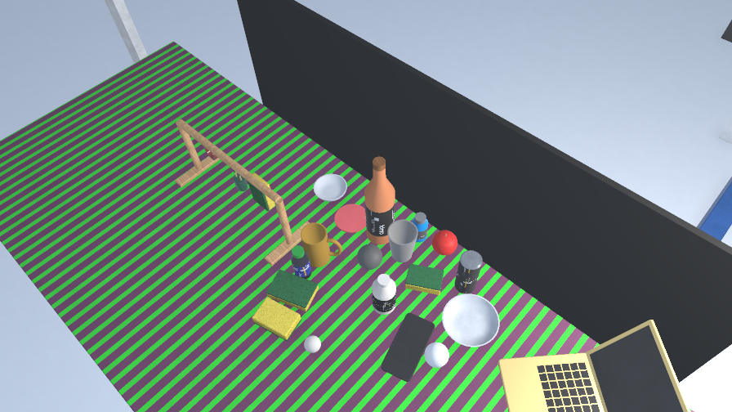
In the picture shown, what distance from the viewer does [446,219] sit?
2.053m

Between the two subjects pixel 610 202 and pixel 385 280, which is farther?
pixel 610 202

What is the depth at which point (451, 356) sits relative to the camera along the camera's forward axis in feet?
4.183

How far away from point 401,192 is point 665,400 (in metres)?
1.274

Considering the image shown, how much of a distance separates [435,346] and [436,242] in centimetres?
28.2

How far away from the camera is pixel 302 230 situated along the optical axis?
136.3 centimetres

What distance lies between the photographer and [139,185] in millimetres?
1609

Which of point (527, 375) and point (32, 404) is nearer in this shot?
point (527, 375)

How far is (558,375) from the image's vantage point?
122.7cm

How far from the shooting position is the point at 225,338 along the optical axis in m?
1.319

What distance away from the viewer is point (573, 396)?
120.0 centimetres

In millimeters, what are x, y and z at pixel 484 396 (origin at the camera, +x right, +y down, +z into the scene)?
(267, 431, 1217)

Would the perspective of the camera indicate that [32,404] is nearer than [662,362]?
No

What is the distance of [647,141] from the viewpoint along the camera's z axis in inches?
103.91

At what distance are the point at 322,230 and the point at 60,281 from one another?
710mm

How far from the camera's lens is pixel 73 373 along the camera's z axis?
2.045 meters

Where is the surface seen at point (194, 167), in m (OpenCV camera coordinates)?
(-0.518, -0.117, 1.630)

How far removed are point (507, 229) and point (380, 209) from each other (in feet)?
2.151

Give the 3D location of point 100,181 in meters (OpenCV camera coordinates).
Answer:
(-0.802, -0.075, 1.625)

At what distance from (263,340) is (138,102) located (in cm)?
99.5

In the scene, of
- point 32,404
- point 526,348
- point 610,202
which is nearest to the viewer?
point 526,348

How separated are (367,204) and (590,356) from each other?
629mm

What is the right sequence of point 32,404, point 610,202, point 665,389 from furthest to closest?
point 32,404 → point 610,202 → point 665,389
